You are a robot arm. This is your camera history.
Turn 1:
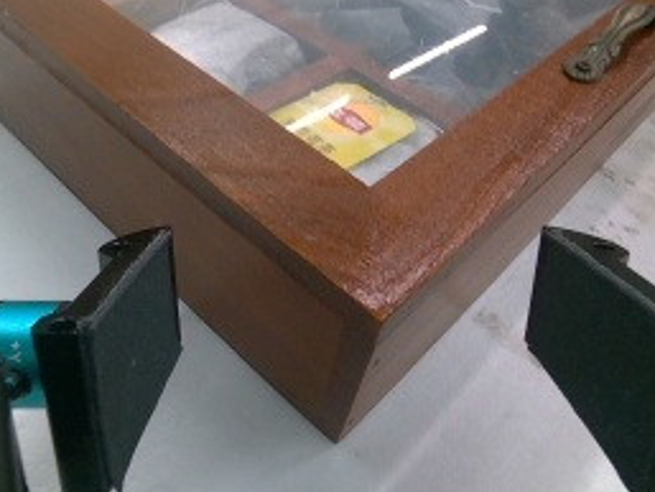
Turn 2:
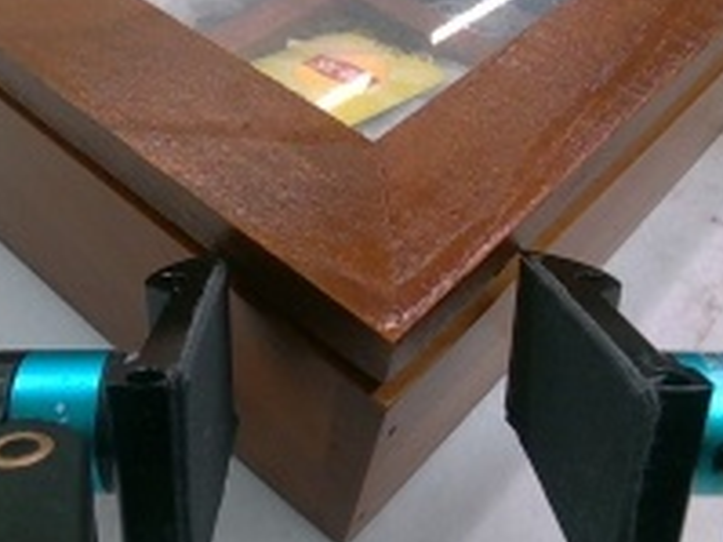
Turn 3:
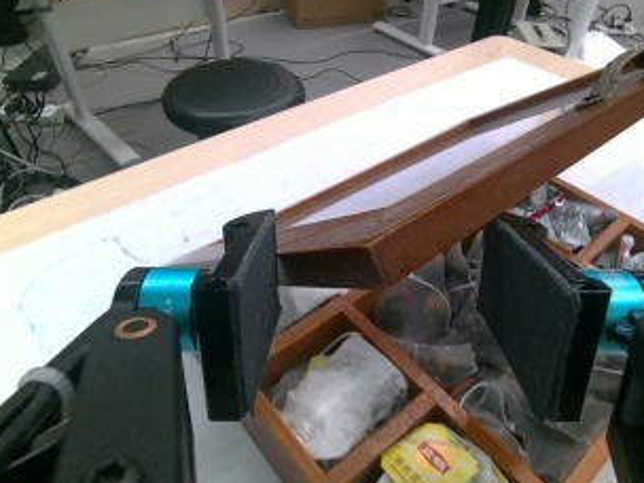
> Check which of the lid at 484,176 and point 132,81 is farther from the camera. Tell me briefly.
Probably point 132,81.
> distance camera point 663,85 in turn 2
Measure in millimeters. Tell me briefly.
114 mm.
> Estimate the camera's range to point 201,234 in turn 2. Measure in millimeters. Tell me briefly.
93 mm from the camera.
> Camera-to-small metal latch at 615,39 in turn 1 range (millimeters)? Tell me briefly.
It's roughly 163 mm from the lens.
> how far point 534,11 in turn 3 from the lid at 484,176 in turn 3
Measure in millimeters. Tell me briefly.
I get 3234 mm.
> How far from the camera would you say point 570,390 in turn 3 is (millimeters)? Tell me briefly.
Approximately 75 mm.
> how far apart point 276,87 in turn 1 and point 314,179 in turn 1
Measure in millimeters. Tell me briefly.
About 43 mm, straight-line.
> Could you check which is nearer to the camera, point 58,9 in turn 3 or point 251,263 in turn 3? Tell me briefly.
Point 251,263 in turn 3 is closer.
